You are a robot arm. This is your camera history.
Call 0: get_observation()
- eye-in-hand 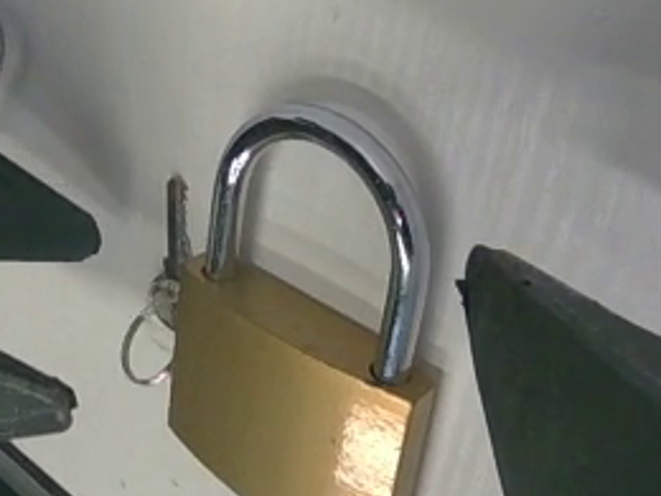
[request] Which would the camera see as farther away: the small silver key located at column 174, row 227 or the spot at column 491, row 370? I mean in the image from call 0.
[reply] The small silver key located at column 174, row 227
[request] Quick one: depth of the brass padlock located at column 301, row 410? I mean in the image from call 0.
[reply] Roughly 220 mm
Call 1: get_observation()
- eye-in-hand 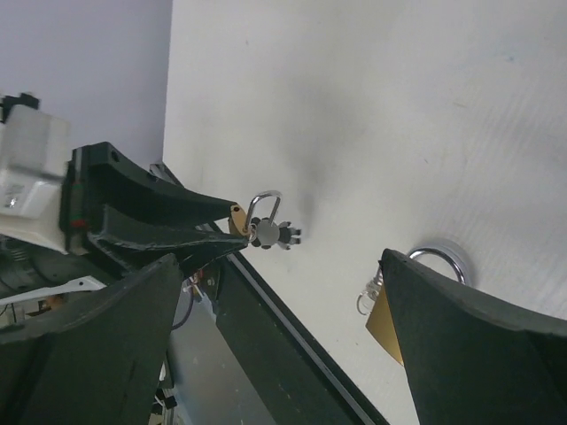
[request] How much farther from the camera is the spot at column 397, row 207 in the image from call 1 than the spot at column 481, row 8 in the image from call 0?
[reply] 100 mm
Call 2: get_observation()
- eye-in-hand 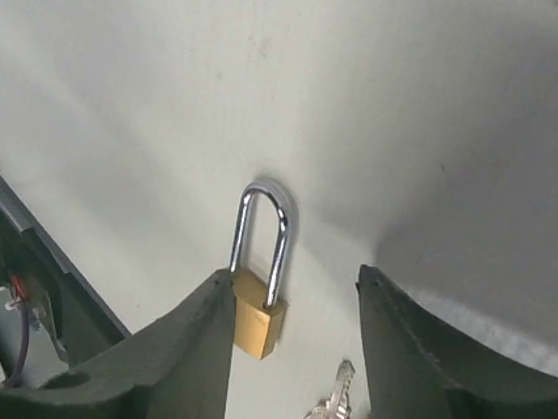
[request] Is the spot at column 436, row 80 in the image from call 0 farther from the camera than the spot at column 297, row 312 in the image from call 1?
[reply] No
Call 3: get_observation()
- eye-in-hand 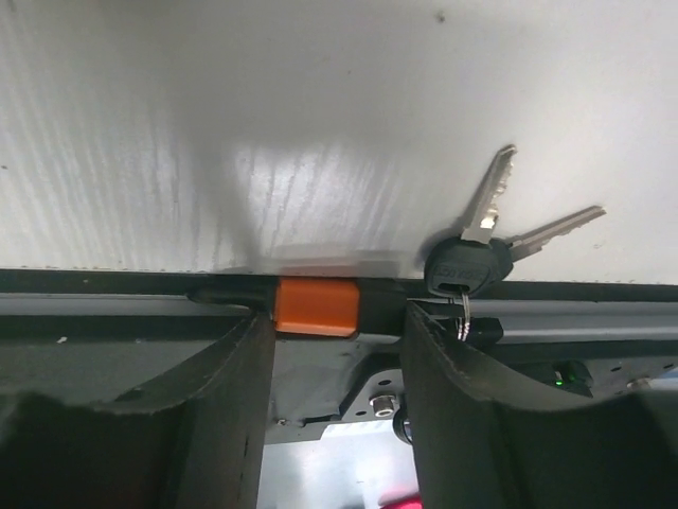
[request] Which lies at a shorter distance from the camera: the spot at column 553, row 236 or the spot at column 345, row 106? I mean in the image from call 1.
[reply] The spot at column 553, row 236
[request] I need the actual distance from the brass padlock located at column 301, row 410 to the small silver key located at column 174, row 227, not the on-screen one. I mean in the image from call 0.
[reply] Roughly 59 mm
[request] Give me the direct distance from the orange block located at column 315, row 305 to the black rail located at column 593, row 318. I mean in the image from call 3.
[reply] Roughly 164 mm
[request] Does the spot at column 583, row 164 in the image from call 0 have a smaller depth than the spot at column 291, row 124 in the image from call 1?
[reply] Yes
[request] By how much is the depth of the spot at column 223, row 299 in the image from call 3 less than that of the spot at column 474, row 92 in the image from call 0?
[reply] 51 mm
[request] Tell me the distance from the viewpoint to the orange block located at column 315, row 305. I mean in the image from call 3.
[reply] Roughly 133 mm
